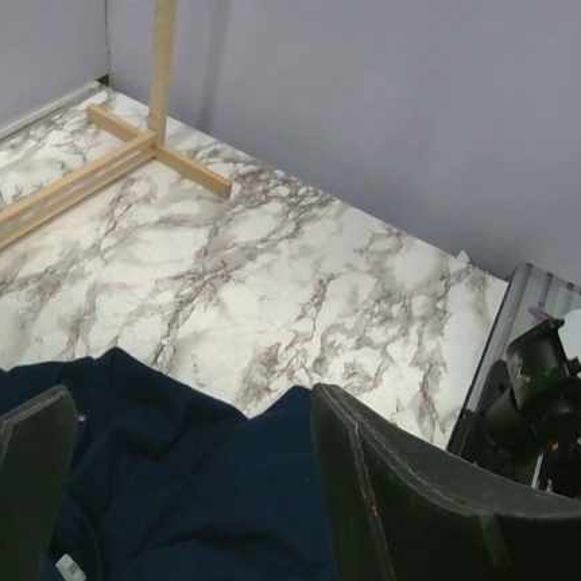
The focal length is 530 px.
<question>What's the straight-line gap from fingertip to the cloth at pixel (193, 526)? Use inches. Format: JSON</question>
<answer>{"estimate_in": 10.9}</answer>
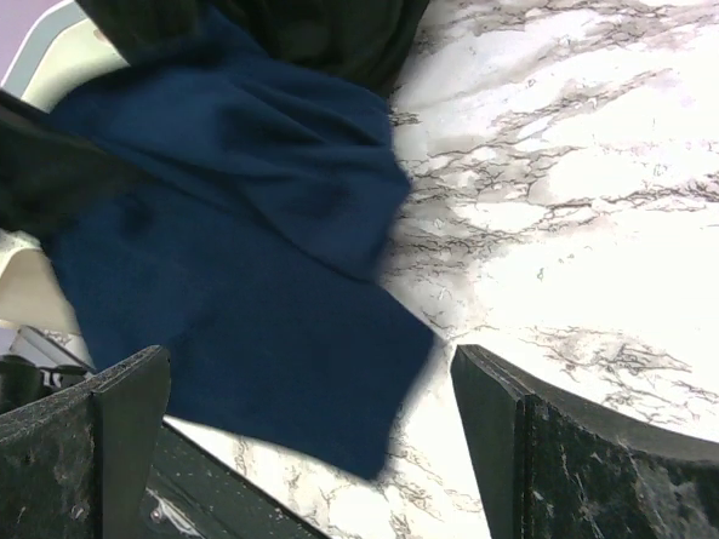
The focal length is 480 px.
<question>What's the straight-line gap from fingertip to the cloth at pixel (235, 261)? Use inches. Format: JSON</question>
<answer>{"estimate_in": 7.1}</answer>
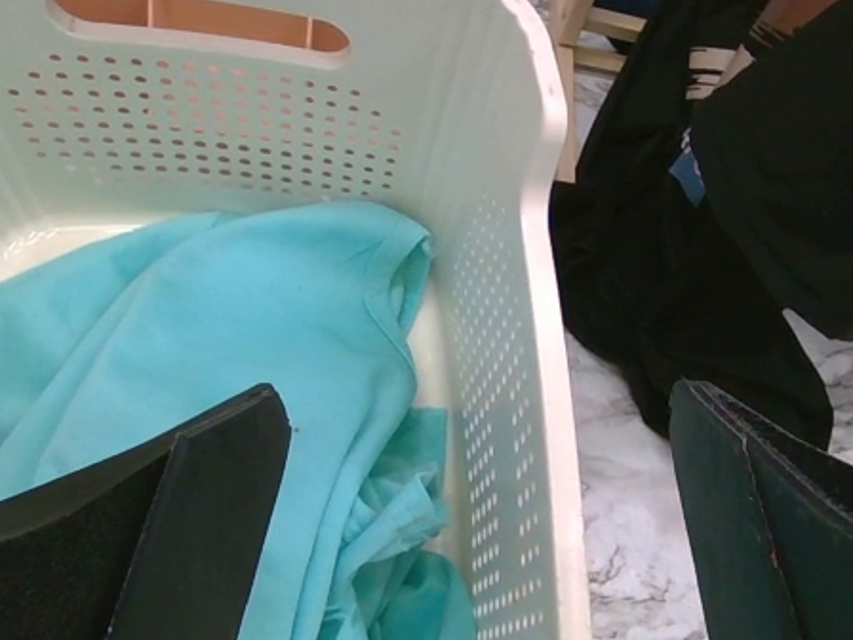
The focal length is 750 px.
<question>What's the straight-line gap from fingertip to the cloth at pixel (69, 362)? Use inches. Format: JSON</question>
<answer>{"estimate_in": 9.9}</answer>
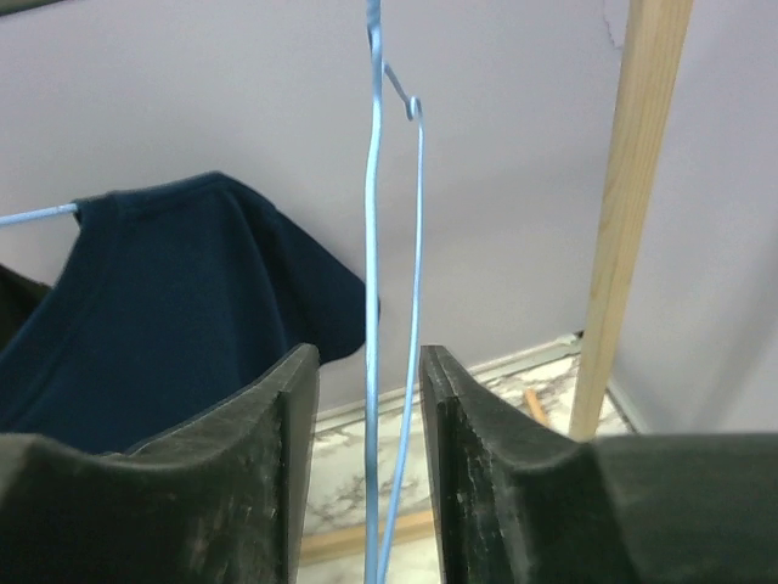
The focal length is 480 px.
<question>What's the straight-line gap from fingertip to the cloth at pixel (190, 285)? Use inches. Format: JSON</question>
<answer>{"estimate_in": 9.4}</answer>
